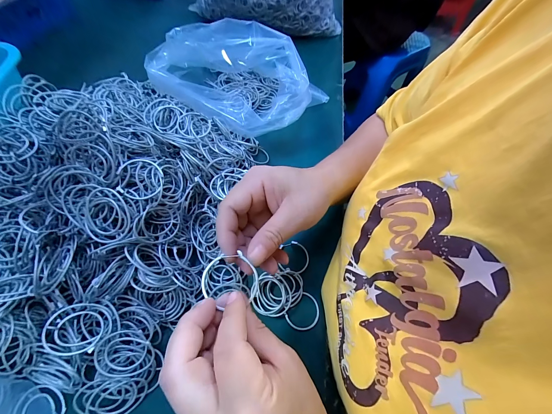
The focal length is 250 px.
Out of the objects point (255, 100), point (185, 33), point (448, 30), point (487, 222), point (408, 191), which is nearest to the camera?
point (487, 222)

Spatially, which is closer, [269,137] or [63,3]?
[269,137]

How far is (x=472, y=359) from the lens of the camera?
12.4 centimetres

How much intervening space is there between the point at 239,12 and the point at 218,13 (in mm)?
67

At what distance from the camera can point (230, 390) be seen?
0.13 m

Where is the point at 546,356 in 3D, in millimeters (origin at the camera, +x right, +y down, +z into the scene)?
(107, 59, 101)

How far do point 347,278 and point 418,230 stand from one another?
72 mm

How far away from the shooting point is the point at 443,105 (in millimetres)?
172

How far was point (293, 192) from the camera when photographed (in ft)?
0.67

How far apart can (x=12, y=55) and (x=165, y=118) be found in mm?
262

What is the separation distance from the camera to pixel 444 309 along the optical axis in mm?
146

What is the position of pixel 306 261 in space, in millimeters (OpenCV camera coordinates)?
(38, 67, 313)

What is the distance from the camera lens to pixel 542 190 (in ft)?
0.39

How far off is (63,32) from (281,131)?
49.4cm

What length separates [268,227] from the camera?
0.655 ft

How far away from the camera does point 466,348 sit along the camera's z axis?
129 millimetres

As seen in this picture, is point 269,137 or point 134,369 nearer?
point 134,369

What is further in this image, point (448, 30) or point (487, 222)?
point (448, 30)

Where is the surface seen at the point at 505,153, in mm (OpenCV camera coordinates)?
(123, -29, 137)

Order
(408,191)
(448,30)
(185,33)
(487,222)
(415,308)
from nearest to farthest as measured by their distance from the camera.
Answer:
(487,222) < (415,308) < (408,191) < (185,33) < (448,30)

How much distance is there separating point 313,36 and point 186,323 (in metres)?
0.56

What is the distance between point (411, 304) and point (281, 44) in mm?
336

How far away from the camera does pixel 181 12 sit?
1.948 ft
